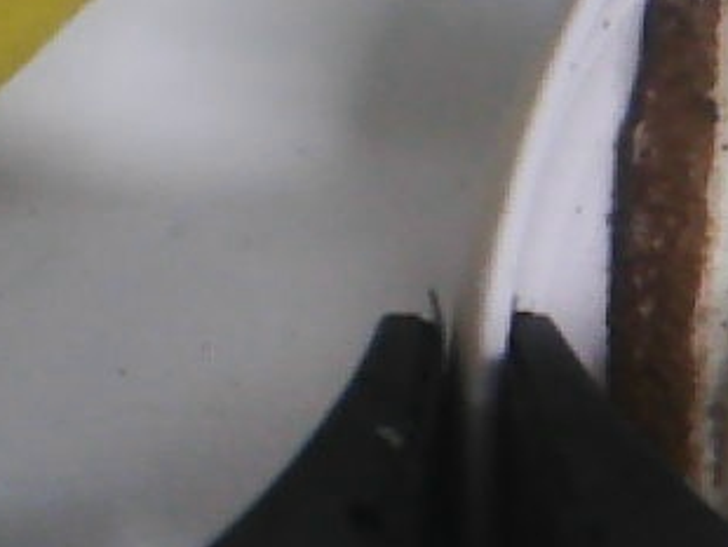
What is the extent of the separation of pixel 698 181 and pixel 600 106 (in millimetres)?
17

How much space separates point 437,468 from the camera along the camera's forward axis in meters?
0.109

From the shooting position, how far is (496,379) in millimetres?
115

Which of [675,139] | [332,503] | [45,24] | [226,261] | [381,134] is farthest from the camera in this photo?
[381,134]

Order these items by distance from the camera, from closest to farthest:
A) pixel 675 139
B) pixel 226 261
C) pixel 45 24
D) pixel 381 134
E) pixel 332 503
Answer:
pixel 332 503, pixel 45 24, pixel 675 139, pixel 226 261, pixel 381 134

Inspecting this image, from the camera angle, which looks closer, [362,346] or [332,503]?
[332,503]

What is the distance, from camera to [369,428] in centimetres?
9.8

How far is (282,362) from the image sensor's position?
178 millimetres

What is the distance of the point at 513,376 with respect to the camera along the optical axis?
4.35 inches

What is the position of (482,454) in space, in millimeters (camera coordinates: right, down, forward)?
(12, 17, 115)

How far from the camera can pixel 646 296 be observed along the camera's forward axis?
0.155 m

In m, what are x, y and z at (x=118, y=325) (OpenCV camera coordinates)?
(-0.033, 0.007, 0.162)

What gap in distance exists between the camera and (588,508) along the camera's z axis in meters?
0.082

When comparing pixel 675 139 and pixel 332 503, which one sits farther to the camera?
pixel 675 139

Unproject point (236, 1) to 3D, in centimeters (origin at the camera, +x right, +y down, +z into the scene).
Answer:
(-2.0, -4.2, 17.7)

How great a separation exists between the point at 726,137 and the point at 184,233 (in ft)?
0.254

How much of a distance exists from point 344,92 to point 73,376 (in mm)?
63

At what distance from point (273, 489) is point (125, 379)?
0.078m

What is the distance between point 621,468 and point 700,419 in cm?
6.6

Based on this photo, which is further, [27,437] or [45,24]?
[27,437]

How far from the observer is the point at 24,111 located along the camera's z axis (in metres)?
0.155

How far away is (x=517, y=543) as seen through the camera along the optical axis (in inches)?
4.08

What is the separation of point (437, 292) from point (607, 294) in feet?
0.146
